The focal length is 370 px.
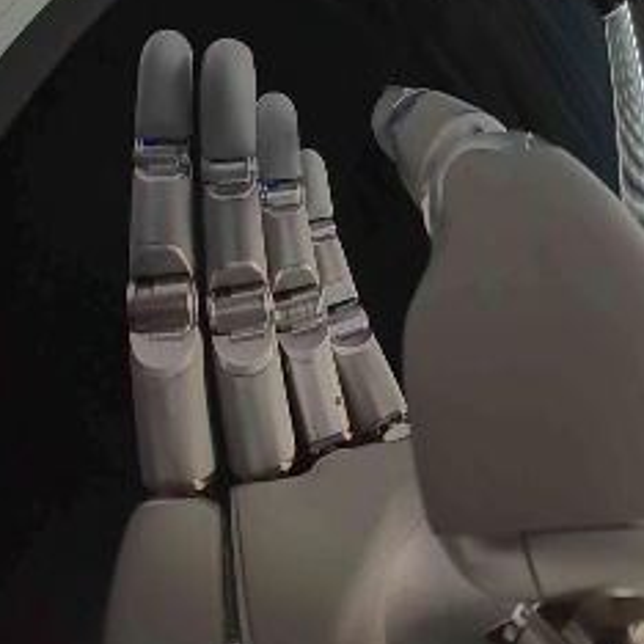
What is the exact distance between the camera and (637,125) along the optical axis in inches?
60.73

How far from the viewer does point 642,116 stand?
4.971 ft

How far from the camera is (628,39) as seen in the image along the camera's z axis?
1.639m

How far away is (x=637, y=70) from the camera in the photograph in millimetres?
1567
